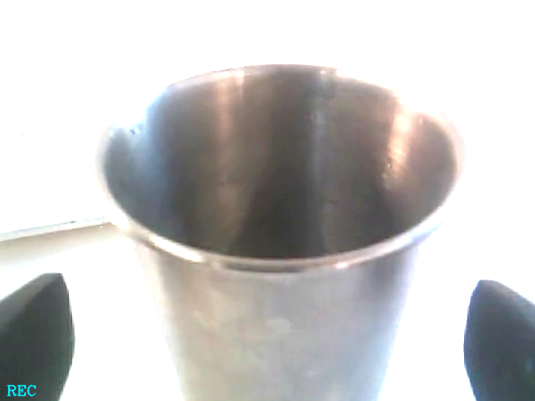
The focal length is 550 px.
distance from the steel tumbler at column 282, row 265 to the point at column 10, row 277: 8.6 in.
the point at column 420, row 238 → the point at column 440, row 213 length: 0.3 in.
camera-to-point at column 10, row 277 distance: 10.8 in.
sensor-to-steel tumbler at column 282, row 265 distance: 3.9 in.
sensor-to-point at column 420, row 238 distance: 4.3 in.
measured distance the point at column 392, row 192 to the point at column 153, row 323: 5.3 in.
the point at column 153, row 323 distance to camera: 9.8 in.
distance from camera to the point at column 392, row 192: 6.4 in.
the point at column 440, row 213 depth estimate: 4.4 in.
